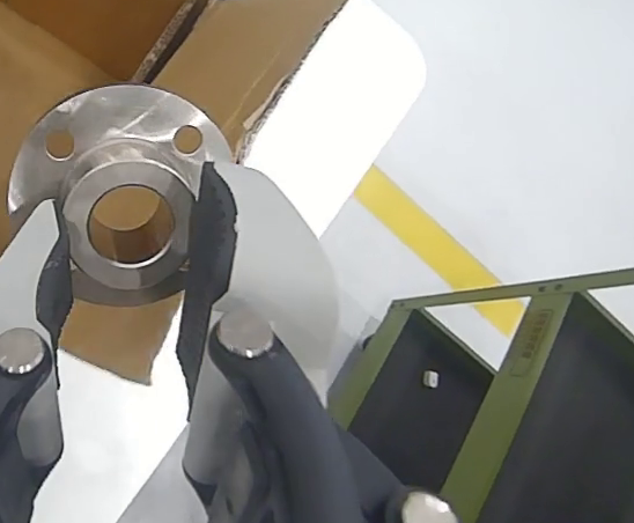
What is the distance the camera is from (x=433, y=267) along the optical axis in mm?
1440

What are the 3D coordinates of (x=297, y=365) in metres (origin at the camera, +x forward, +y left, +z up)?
(0.090, 0.004, -0.016)

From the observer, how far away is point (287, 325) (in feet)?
0.319

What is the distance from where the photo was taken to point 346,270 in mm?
1307

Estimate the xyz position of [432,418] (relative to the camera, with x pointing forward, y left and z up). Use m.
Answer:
(1.189, -0.204, -0.303)

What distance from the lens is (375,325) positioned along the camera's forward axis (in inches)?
52.04

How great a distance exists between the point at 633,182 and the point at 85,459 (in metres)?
1.880

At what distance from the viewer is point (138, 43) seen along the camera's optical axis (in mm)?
396

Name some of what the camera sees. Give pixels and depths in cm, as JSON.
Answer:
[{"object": "round steel flange", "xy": [110, 125], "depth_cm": 11.8}]

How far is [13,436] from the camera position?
0.075 metres

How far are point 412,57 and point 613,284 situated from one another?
441 millimetres

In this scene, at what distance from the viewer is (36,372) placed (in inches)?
3.00

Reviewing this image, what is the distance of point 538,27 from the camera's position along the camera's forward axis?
1.807 metres

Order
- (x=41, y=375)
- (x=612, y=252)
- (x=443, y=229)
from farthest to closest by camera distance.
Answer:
(x=612, y=252)
(x=443, y=229)
(x=41, y=375)

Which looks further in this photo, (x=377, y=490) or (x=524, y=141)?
(x=524, y=141)

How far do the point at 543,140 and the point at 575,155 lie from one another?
123 millimetres

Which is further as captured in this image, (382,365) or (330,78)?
(382,365)

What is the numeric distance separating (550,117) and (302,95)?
1.390 m
